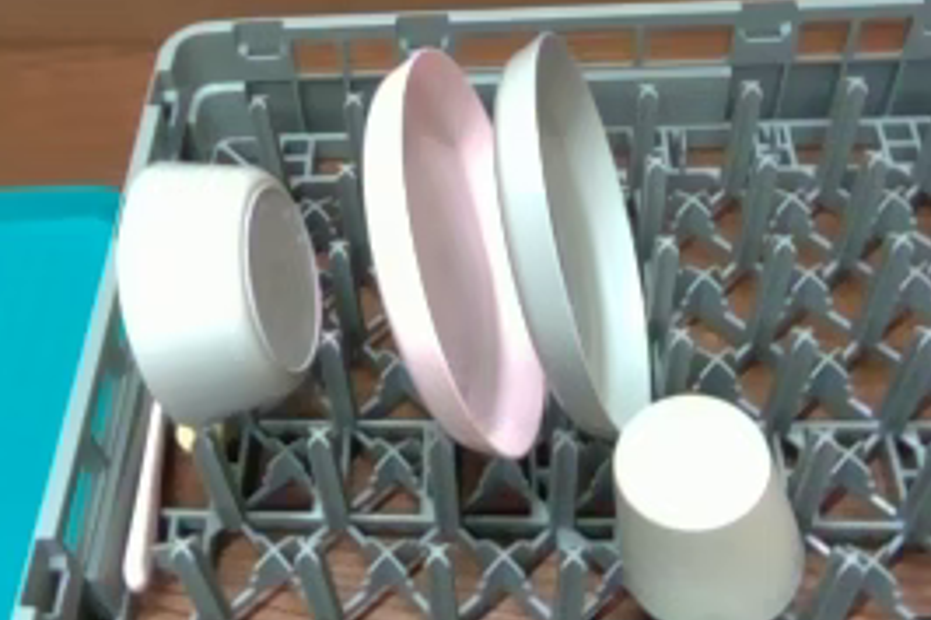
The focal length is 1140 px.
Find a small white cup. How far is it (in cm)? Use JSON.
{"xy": [215, 243], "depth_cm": 45.1}
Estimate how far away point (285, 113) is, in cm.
67.8
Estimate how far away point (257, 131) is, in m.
0.66
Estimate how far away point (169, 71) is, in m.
0.65
